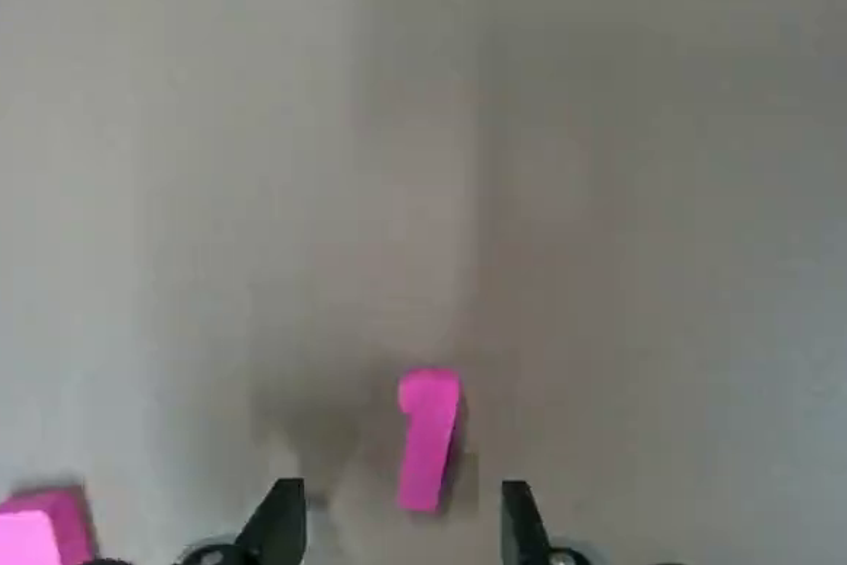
(1) Could you tell me the side and height adjustment to line the gripper up with the small pink rectangular block at (29, 539)?
Solution: Approximately 104 mm left and 10 mm down.
